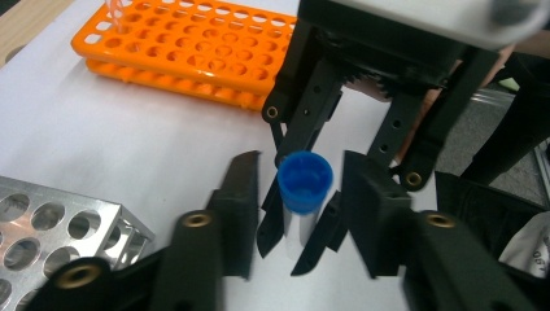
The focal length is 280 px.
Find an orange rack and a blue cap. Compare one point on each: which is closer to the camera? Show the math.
Orange rack: at (203, 49), depth ≈ 30.1 cm
Blue cap: at (304, 175), depth ≈ 8.6 cm
Comparison: 8.6 < 30.1
Closer: blue cap
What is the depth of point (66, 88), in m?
0.315
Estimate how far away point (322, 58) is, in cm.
12.4
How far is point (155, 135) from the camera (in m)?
0.293
